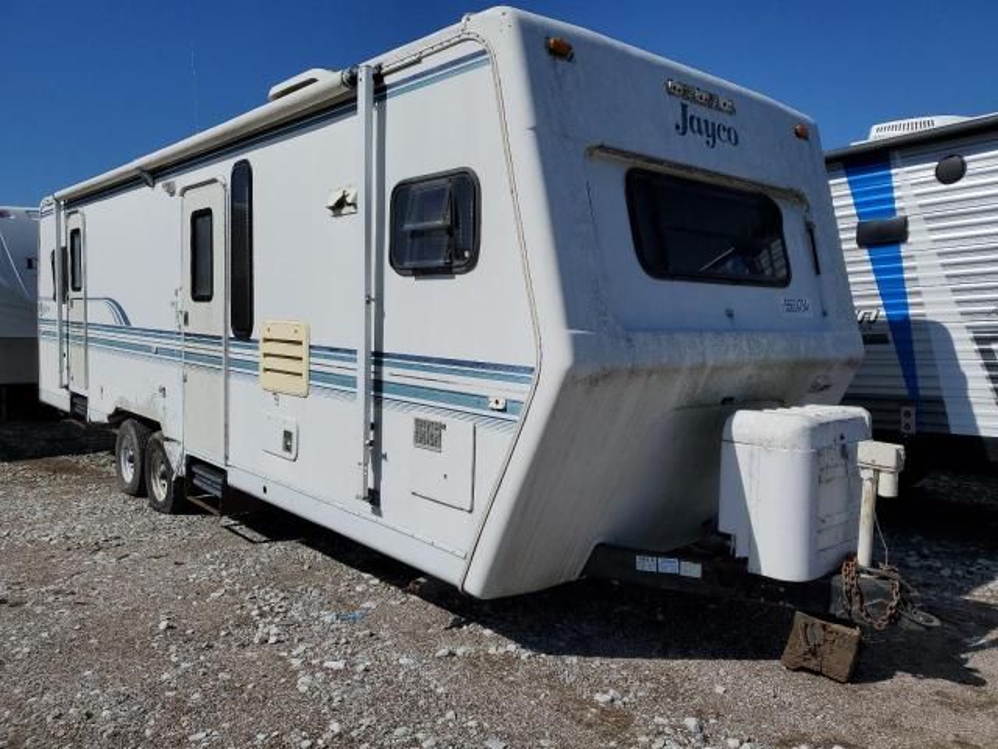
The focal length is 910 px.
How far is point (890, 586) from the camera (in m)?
3.975
